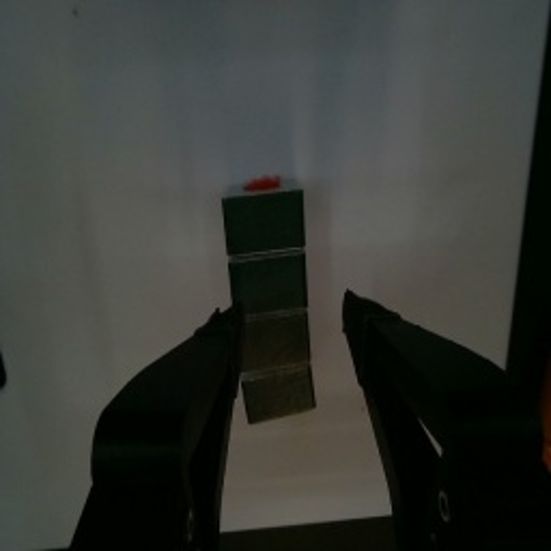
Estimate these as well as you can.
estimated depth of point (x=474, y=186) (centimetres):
19.3
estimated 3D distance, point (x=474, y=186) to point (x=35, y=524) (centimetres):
35.2
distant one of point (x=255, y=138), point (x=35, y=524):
point (x=35, y=524)
